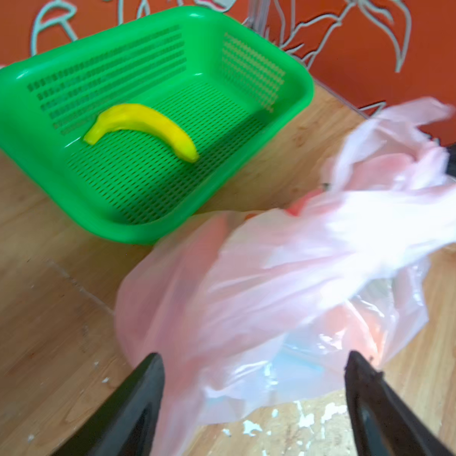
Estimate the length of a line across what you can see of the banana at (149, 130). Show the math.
Actual span ≈ 13.6 cm
Endpoints: (96, 121), (190, 138)
Span in pixels = √((190 − 96)² + (138 − 121)²) = 96 px
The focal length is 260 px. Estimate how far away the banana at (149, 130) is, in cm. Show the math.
Distance from the camera = focal length × actual span / span in pixels = 260 × 13.6 / 96 = 36.8 cm
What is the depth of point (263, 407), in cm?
26.3
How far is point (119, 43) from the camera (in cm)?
35.4
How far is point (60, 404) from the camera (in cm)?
23.7
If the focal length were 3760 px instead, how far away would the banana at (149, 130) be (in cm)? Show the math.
Distance from the camera = focal length × actual span / span in pixels = 3760 × 13.6 / 96 = 532.7 cm
